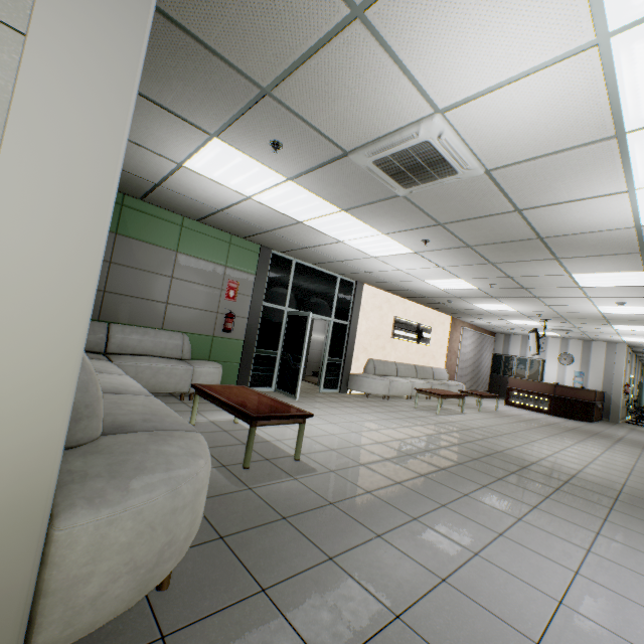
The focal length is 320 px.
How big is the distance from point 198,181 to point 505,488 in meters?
5.55

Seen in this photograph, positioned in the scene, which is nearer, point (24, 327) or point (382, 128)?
point (24, 327)

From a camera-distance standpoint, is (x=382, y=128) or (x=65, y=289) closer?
(x=65, y=289)

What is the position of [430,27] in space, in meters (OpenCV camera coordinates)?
(0.65, -1.76, 1.93)

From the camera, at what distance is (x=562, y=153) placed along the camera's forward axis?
281 cm

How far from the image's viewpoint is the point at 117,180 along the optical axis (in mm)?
1137

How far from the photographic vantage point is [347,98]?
8.45 ft

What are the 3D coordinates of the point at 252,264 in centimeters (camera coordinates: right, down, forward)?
(-156, -129, 717)

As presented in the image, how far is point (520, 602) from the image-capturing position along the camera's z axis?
1.91 metres

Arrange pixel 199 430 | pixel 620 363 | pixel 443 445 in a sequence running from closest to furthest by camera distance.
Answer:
1. pixel 199 430
2. pixel 443 445
3. pixel 620 363

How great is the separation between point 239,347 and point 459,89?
5.97 metres

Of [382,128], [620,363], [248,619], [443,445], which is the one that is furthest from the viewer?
[620,363]

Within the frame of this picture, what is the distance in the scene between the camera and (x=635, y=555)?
2664 mm

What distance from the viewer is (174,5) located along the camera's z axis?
80.4 inches

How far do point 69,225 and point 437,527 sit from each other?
121 inches

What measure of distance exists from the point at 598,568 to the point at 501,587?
103cm

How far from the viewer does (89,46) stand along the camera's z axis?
41.8 inches

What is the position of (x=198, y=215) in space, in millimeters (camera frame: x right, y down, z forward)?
(-2279, -1963, 5953)

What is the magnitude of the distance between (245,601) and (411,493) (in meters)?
2.05

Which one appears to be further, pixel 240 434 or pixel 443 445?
pixel 443 445

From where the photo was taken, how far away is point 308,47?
2.19 m

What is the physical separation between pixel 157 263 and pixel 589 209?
6.43m

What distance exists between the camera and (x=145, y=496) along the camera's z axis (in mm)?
1330
